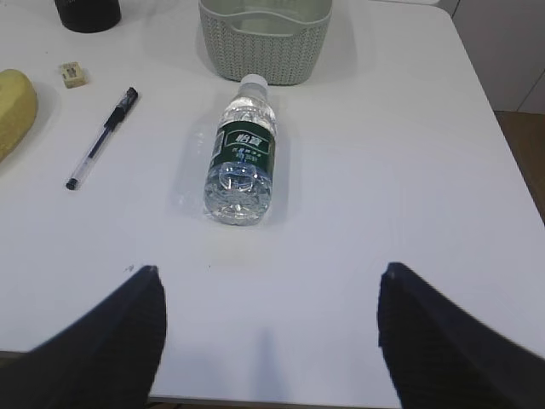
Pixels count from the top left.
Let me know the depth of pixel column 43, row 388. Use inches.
2.5

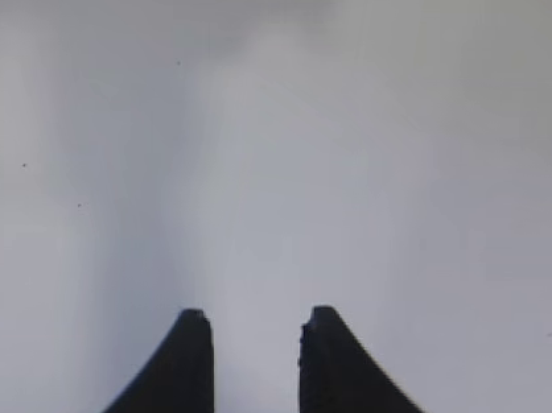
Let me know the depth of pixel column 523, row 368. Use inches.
13.7

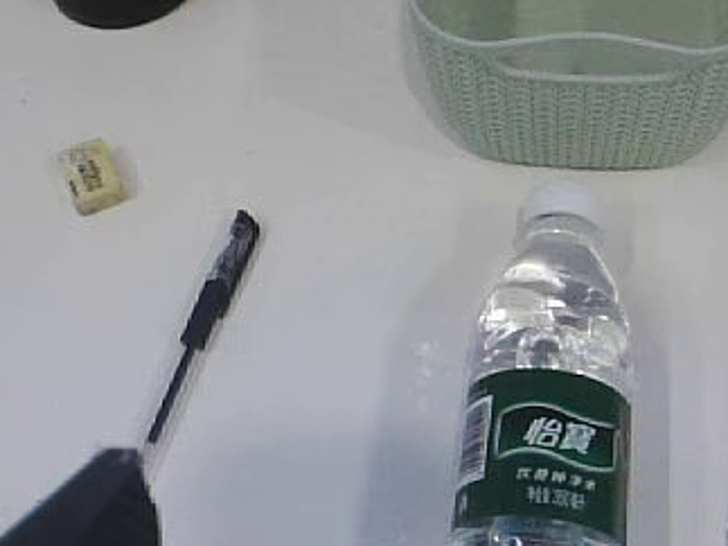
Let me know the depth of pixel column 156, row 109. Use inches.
21.3

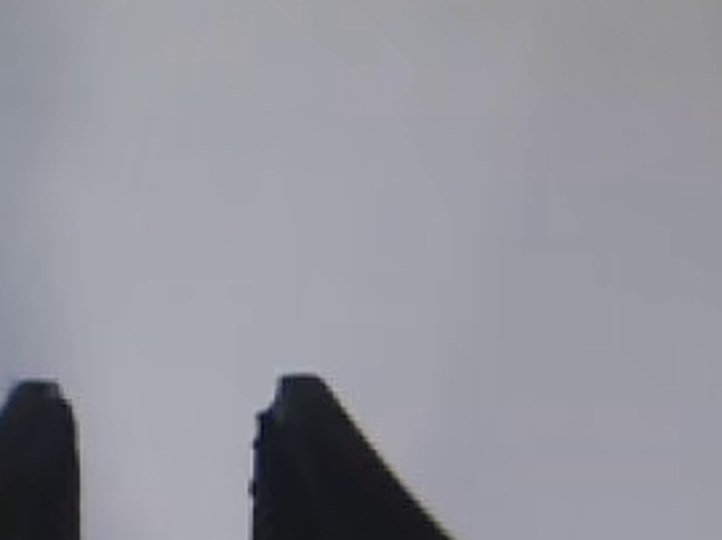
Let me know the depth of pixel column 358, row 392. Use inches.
13.9

